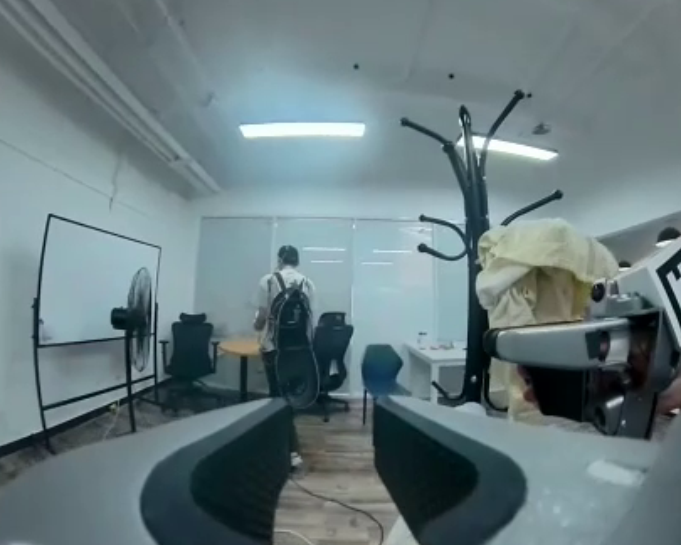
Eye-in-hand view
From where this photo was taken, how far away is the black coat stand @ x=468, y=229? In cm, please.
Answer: Around 51.9 centimetres.
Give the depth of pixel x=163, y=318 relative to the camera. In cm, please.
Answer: Around 261.7 centimetres.
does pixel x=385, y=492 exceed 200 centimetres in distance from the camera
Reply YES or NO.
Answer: NO.
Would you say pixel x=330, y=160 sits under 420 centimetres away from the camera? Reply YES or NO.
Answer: YES.
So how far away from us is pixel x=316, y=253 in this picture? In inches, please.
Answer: Around 126.5 inches.
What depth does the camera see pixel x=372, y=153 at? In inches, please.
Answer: Around 132.0 inches.
